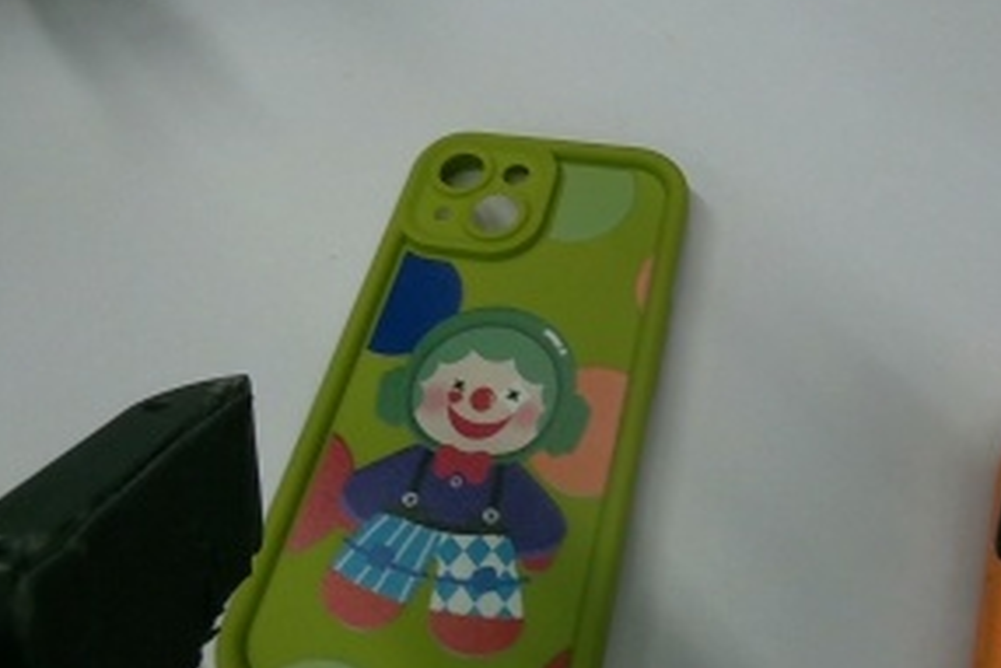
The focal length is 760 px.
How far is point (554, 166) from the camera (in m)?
0.199
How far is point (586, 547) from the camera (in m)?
0.151
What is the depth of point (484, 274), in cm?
18.7
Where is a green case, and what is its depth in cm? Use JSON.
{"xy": [411, 645], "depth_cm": 14.6}
